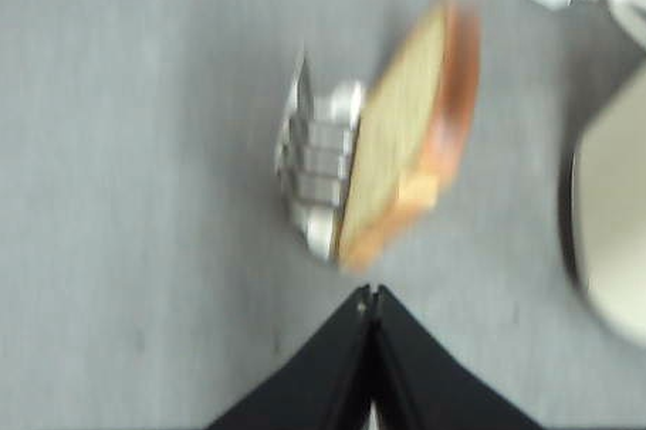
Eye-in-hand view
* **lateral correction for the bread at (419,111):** Right.
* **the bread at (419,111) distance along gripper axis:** 17.4 cm.
